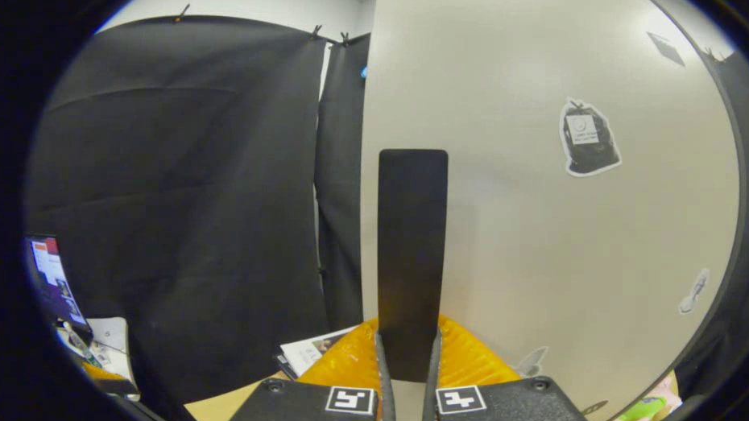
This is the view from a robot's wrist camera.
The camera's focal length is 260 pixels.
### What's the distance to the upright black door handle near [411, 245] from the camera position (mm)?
115 millimetres

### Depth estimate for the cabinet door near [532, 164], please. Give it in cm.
13.2 centimetres

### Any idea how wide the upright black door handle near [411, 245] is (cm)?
3.0 centimetres

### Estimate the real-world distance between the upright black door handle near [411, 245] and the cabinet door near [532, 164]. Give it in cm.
8.6 centimetres

